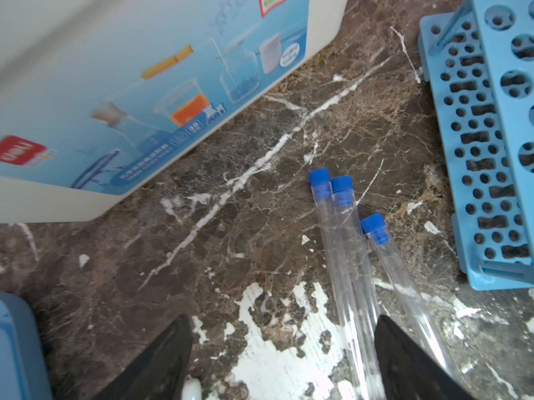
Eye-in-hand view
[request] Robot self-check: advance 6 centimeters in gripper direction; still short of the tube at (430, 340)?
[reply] No
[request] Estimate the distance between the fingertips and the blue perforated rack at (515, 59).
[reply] 7.2 inches
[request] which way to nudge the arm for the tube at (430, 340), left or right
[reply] Right
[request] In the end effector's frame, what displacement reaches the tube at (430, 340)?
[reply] Right by 4.2 inches, down by 2.6 inches, forward by 1.4 inches
